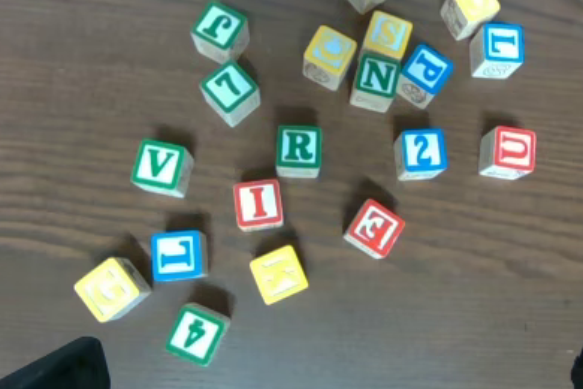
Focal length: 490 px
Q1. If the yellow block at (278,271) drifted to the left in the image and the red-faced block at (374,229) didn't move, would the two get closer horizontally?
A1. no

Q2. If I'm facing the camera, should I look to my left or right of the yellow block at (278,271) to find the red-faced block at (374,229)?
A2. left

